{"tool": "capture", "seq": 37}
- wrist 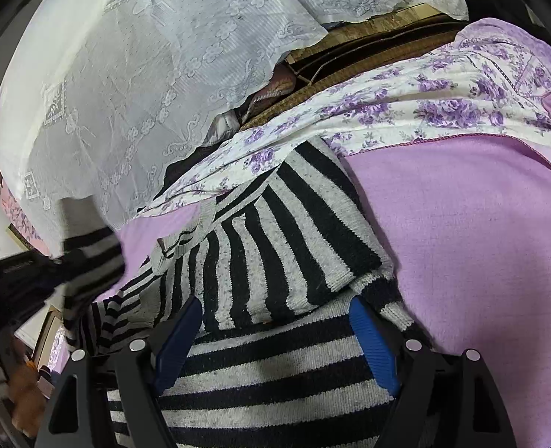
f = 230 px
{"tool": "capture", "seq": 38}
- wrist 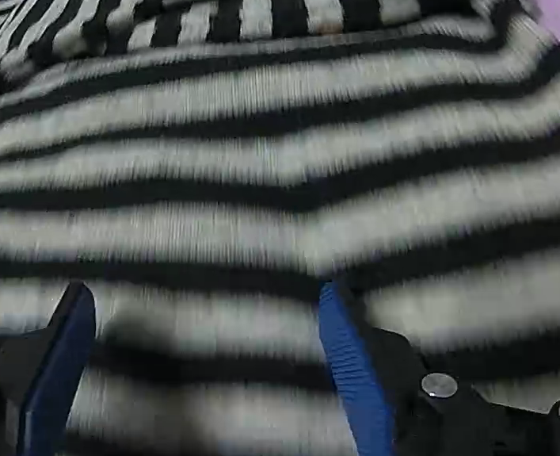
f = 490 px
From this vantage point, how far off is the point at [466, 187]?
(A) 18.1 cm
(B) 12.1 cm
B
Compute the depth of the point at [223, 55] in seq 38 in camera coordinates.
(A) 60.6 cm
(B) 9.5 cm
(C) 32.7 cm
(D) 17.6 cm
D
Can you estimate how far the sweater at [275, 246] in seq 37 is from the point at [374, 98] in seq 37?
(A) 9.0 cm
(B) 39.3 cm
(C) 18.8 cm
C
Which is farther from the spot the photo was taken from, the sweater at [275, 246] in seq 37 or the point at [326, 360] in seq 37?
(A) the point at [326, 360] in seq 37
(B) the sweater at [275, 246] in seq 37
B
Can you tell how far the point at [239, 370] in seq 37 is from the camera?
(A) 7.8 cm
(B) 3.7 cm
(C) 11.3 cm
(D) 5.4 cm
C
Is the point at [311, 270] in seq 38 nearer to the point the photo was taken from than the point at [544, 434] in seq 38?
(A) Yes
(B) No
B
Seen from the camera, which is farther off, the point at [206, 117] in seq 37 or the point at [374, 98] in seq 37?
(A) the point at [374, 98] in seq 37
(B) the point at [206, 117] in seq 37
B
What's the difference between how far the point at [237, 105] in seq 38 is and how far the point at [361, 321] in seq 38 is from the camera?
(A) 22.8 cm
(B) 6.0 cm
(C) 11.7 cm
B
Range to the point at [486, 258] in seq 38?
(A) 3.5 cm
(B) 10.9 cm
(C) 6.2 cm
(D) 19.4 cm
B
